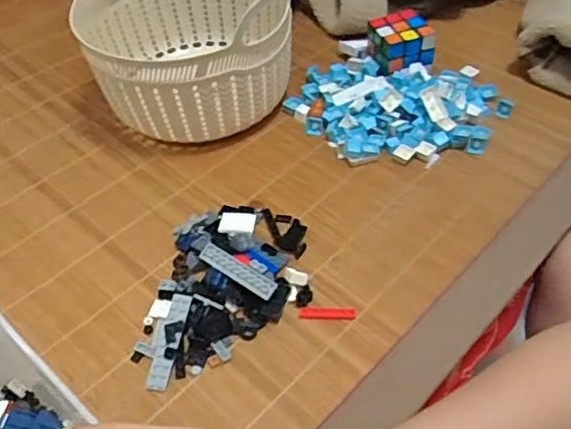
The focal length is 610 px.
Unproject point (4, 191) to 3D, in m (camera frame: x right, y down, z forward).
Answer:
(-0.281, -0.023, 0.640)

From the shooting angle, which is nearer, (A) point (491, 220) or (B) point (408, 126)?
(A) point (491, 220)

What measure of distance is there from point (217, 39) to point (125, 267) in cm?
35.2

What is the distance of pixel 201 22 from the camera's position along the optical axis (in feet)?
2.55

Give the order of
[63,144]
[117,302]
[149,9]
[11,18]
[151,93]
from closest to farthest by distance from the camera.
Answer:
[117,302], [151,93], [63,144], [149,9], [11,18]

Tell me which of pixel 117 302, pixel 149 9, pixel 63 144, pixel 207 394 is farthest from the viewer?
pixel 149 9

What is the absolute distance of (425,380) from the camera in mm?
481

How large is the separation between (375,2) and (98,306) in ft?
1.67

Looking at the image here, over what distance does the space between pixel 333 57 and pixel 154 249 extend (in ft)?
1.18

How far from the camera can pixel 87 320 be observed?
0.53 metres

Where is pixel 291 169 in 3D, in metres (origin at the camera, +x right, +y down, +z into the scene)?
(0.007, -0.047, 0.641)

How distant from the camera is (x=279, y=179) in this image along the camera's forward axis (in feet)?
2.08

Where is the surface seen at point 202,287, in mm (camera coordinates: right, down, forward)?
(-71, 63, 535)

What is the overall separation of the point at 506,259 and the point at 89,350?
1.208 ft

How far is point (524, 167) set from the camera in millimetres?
627

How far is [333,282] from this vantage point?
0.54 m

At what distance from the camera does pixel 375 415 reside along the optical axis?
1.519ft

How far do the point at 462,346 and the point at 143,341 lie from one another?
26.3cm

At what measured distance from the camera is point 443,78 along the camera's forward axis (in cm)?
69.1

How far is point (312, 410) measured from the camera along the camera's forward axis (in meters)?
0.47

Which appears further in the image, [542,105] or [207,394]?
[542,105]

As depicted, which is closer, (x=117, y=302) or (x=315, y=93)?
(x=117, y=302)

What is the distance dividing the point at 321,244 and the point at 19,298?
10.44 inches
